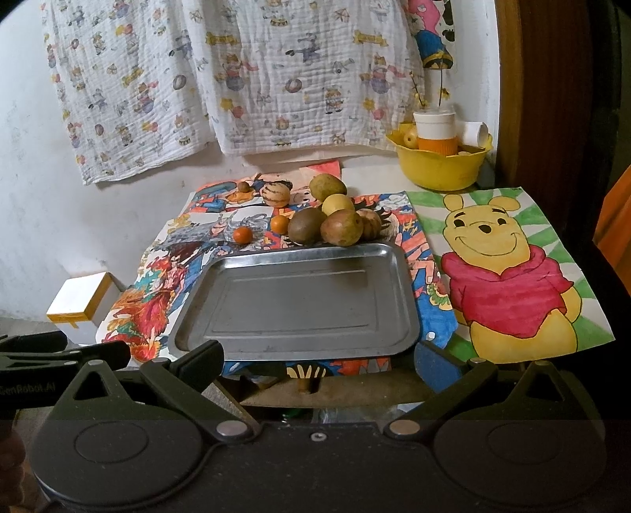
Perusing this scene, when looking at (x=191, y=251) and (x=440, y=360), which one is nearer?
(x=440, y=360)

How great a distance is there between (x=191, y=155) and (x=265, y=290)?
0.49 metres

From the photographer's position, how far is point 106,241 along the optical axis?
87.4 centimetres

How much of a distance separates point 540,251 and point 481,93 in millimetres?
403

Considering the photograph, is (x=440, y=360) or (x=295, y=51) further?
(x=295, y=51)

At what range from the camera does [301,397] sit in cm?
59.5

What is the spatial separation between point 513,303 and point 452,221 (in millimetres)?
193

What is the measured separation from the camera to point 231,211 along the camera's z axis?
0.60 metres

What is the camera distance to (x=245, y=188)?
0.65 meters

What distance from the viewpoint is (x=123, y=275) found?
0.99 meters

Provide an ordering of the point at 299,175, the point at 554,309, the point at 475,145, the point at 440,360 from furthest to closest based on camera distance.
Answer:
the point at 299,175 > the point at 475,145 > the point at 554,309 > the point at 440,360

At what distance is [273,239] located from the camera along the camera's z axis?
50.0 cm

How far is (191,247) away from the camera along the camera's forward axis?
1.670 ft

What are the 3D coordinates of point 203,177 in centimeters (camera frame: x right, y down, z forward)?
(-30.7, -24.9, 71.1)

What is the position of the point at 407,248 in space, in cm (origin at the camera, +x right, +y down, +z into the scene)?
(12.7, -3.5, 41.4)

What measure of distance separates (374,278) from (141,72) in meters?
0.71

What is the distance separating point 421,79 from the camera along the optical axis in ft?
1.64

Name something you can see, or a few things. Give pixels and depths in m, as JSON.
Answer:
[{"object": "Pooh drawing", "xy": [508, 276], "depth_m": 0.349}, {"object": "yellow bowl", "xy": [441, 168], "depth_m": 0.470}, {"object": "empty metal tray", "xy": [402, 316], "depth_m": 0.324}]
